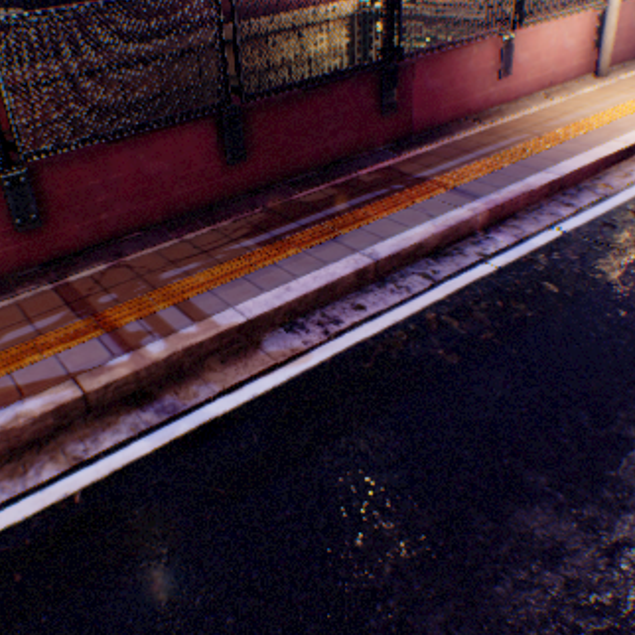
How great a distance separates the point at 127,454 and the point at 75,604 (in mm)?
1034

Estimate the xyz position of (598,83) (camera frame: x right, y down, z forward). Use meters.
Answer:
(4.32, -3.70, 10.17)

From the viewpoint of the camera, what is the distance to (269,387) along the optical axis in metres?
4.59

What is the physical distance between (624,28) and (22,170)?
995cm

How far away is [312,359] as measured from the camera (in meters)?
4.85

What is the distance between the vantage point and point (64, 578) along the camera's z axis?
10.9 feet

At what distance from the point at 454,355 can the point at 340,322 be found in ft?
3.11

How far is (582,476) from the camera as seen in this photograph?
3.87m

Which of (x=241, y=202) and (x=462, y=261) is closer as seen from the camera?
(x=462, y=261)

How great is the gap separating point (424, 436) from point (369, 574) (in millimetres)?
1059

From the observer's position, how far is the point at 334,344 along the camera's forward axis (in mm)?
5012

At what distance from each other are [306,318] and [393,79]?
393cm

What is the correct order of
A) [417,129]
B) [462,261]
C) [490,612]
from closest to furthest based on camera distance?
[490,612], [462,261], [417,129]

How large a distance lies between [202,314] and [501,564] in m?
2.79

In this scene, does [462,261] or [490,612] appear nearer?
[490,612]

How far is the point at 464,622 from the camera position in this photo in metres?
3.14

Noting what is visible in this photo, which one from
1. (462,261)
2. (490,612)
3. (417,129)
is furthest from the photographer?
(417,129)

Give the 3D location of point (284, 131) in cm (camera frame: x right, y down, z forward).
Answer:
(-40, -215, 706)

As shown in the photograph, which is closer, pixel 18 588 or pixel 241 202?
pixel 18 588

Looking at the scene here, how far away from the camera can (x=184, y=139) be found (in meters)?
6.27

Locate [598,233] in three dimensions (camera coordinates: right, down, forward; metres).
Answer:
(2.66, -0.84, 6.39)

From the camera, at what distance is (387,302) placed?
215 inches

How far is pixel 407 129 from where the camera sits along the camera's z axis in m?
8.34
